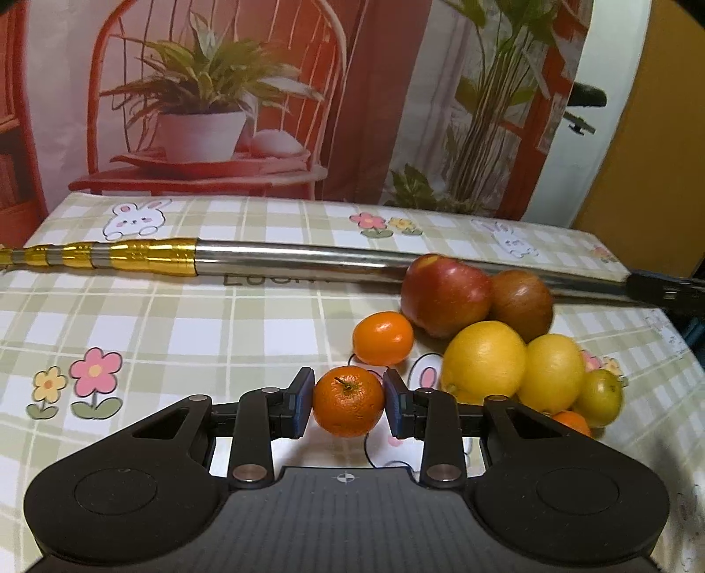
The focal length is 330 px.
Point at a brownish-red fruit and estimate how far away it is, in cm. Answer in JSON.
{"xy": [446, 295], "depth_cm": 21.3}
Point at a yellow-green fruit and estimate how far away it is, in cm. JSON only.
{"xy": [485, 357], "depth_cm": 17.8}
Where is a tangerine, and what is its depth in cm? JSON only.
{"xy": [348, 396], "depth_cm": 13.2}
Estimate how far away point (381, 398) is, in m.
0.136
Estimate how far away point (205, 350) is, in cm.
20.0
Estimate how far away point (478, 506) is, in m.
0.048
